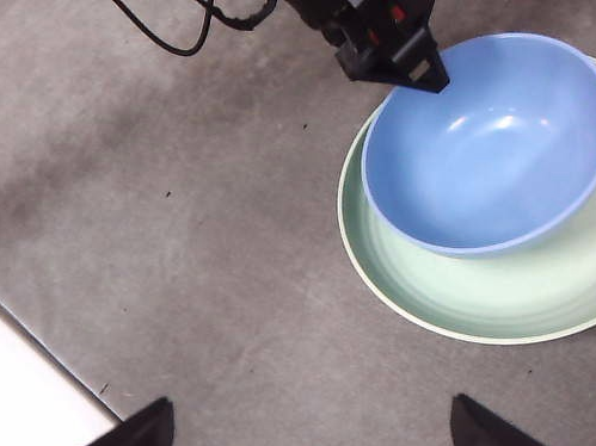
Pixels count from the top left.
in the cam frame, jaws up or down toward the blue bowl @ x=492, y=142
Head up to aim at the blue bowl @ x=492, y=142.
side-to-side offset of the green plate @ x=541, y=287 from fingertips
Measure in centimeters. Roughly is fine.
Just about 14 cm right.
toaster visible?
No
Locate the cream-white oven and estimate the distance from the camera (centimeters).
I don't see the cream-white oven anywhere in the frame.
